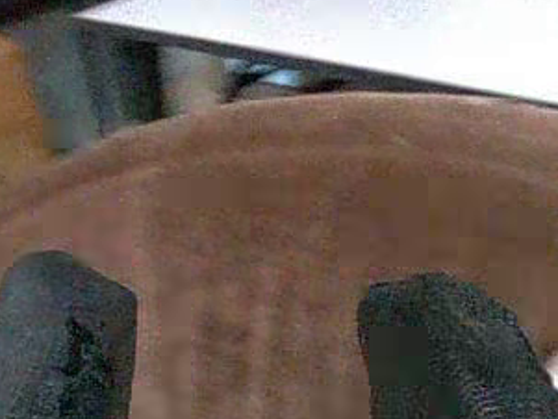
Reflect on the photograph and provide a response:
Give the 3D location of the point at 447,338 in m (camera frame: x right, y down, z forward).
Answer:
(0.017, 0.013, 0.080)

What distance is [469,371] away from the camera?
7.4cm

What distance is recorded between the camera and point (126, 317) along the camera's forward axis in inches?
3.17

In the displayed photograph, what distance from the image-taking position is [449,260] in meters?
0.481

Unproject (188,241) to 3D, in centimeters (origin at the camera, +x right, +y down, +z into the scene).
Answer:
(-6.8, 2.4, 55.3)

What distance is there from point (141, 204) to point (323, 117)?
152 millimetres

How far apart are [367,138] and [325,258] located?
3.68 inches

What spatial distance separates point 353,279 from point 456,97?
0.168m

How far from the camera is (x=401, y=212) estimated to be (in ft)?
1.648

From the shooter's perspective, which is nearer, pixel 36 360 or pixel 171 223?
pixel 36 360

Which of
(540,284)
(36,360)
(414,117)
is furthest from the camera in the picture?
(414,117)

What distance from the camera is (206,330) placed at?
0.544 meters

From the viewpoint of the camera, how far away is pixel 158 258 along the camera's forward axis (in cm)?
55.7

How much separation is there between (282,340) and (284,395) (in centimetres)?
3.9

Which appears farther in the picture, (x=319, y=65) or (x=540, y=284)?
(x=319, y=65)

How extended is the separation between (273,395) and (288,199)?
0.138m

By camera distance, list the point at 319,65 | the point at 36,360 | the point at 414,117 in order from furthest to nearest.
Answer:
the point at 319,65, the point at 414,117, the point at 36,360

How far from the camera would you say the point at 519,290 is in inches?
18.10

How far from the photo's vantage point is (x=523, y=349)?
0.260 ft

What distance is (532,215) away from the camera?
469 millimetres

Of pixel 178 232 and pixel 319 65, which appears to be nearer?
pixel 178 232

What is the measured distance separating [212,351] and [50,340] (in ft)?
1.590

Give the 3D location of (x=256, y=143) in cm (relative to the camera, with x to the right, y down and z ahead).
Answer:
(-1.8, -4.9, 56.8)
